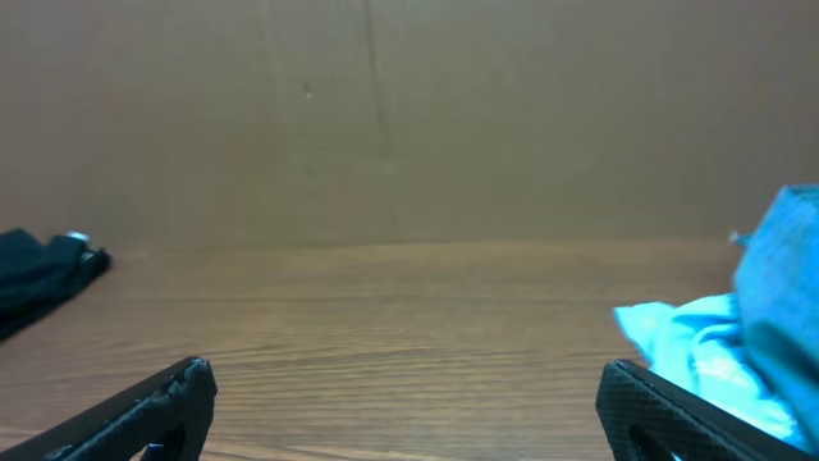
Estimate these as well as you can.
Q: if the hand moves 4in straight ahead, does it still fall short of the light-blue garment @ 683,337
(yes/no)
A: yes
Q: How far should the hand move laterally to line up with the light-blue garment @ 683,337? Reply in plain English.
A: The lateral offset of the light-blue garment @ 683,337 from the gripper fingertips is 0.234m to the right.
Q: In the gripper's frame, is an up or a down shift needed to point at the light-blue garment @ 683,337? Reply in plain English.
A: In the gripper's frame, pointing straight at the light-blue garment @ 683,337 requires the gripper to move down.
